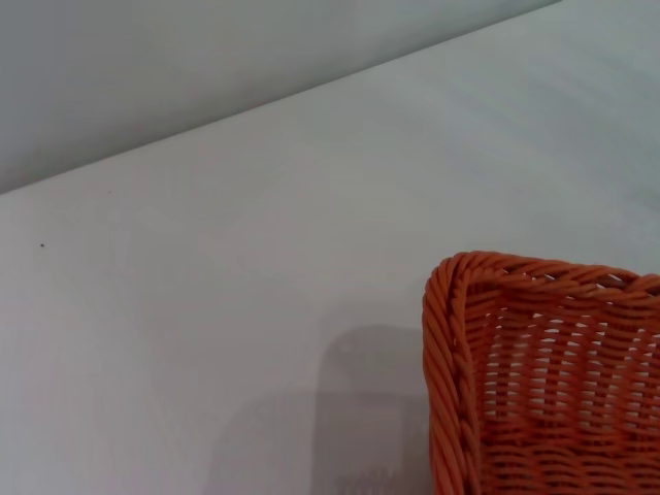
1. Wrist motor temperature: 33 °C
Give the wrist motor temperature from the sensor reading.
33 °C
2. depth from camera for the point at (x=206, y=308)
Looks like 36.3 centimeters.
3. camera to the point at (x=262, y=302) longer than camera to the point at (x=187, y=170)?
no
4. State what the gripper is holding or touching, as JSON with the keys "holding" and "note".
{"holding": null, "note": "No gripper fingers are visible, and nothing is seen being held or touched."}
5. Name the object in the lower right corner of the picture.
A woven basket
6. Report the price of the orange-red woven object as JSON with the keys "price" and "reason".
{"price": null, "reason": "The price can't be told from the photo."}
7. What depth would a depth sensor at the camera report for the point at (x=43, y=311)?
Close to 34.9 centimeters.
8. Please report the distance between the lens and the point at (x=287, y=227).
41.1 centimeters.
